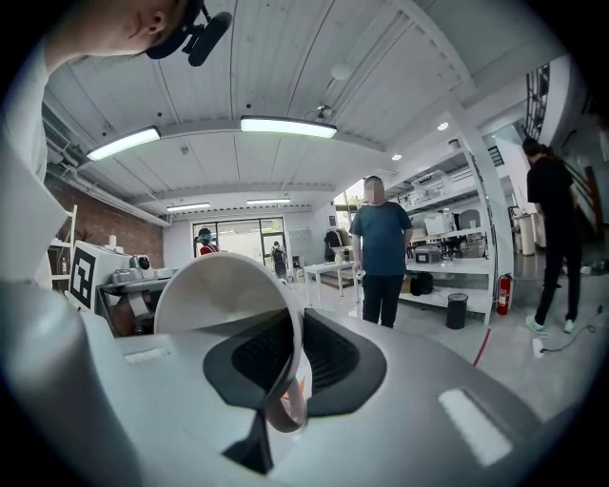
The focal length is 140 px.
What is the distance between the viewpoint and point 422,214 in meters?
1.53

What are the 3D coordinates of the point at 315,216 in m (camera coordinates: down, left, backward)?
(-0.893, -0.516, -5.761)

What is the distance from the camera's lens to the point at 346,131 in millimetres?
2009

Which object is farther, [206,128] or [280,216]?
[280,216]

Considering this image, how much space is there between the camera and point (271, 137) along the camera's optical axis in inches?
78.11

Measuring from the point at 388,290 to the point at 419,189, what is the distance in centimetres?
134.9

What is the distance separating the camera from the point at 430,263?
1575 mm

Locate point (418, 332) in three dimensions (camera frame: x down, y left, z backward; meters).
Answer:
(1.058, -1.297, -1.184)

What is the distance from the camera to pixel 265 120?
128.1cm

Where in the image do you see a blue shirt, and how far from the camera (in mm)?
(382,247), 1234 mm

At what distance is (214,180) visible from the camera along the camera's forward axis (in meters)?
2.82

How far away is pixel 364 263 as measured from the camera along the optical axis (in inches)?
52.71

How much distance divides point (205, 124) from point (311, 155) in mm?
1916

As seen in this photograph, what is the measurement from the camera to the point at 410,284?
1.90 meters

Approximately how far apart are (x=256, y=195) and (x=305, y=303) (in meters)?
3.35

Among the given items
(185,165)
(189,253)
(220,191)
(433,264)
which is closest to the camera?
(433,264)

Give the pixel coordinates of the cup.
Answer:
[224,291]

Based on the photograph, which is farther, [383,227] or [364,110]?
[364,110]

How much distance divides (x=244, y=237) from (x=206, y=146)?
359.2 centimetres
